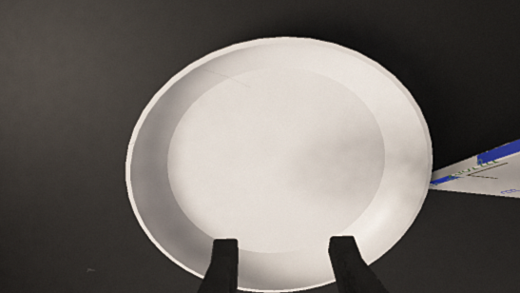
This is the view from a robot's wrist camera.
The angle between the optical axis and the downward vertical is 28°.
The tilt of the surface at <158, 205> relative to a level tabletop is 43°.
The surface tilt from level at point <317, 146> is 0°.
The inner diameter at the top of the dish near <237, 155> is 5 inches.
